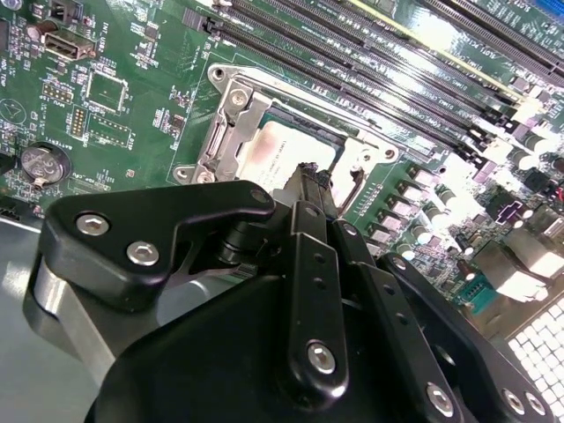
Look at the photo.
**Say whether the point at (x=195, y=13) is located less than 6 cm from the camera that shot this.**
No

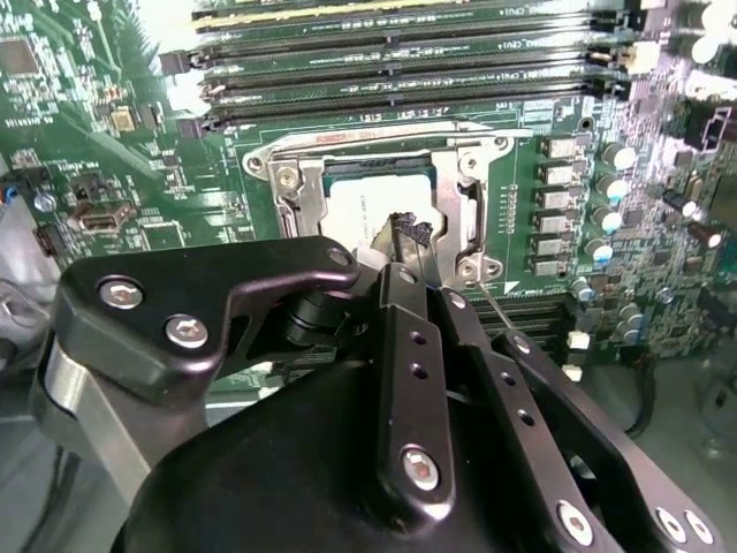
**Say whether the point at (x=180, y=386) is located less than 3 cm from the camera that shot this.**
No

